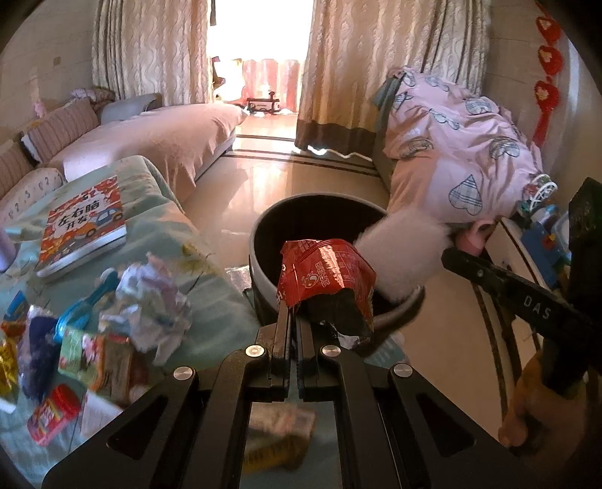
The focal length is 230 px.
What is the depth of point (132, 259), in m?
0.24
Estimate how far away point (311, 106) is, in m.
1.52
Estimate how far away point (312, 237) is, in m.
0.34
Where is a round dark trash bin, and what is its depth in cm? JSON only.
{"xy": [306, 216], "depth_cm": 32.4}
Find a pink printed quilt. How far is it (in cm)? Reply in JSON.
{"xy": [465, 165], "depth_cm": 77.5}
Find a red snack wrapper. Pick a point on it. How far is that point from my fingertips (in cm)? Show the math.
Where the fingertips would meet: at (289, 308), depth: about 13.1 cm
Red snack wrapper: at (329, 267), depth: about 10.5 cm
Ahead = object depth - fingertip depth = 10.5 - 13.1 = -2.6 cm
Right of the fingertips: about 1.8 cm
Down from the fingertips: about -2.6 cm
Total distance = sqrt(ahead^2 + right^2 + down^2) = sqrt((-2.6)^2 + 1.8^2 + (-2.6)^2) = 4.1 cm
